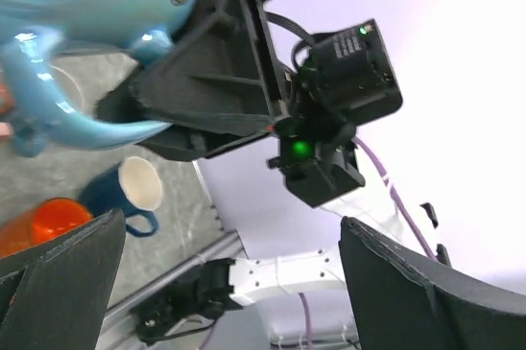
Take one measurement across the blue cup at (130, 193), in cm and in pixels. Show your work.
Physical size ≈ 9.9 cm
Endpoints: (97, 175), (157, 207)
Size in pixels = sqrt((157 - 97)^2 + (207 - 175)^2) = 68 px
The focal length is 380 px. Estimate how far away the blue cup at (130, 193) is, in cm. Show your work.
Distance = focal length * physical size / size in pixels = 380 * 9.9 / 68 = 55.3 cm
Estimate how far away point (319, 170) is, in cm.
31.1
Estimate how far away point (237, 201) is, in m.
0.927
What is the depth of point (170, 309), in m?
0.628
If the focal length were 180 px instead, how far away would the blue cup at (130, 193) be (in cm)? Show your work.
Distance = focal length * physical size / size in pixels = 180 * 9.9 / 68 = 26.2 cm
